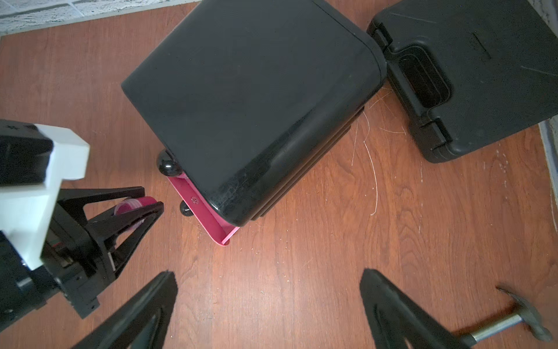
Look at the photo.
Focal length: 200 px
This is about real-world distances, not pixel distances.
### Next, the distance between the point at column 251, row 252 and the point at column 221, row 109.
Around 23.7 cm.

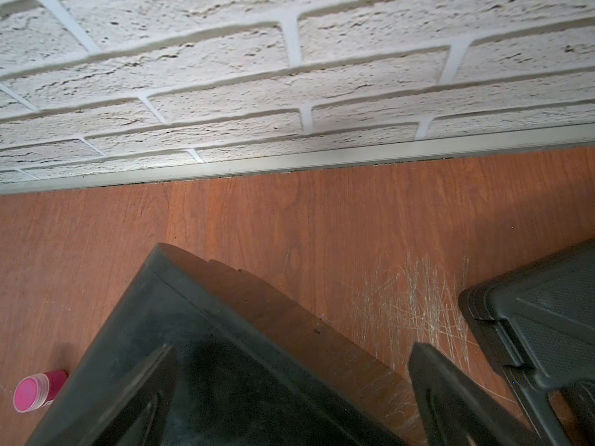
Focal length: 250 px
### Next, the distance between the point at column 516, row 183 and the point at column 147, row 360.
Around 35.2 cm.

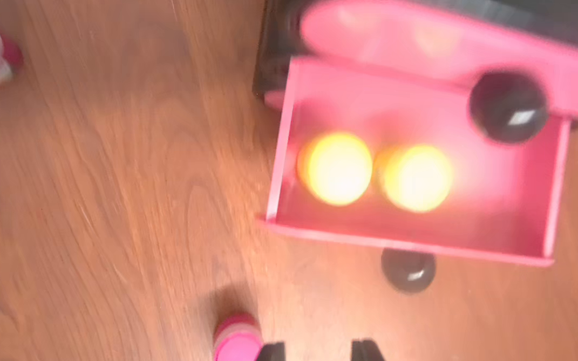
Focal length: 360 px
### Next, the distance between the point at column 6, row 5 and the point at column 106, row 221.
Around 15.2 cm.

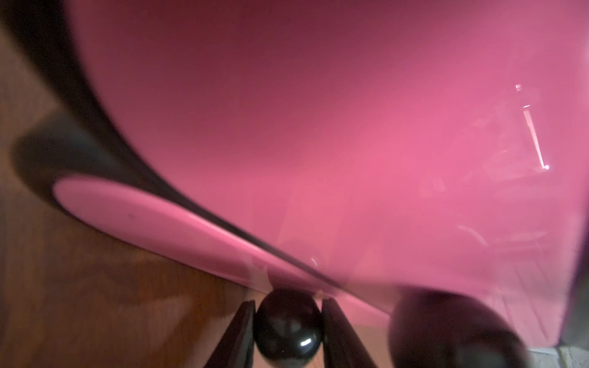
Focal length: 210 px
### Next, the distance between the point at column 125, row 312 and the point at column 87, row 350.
Around 1.2 cm.

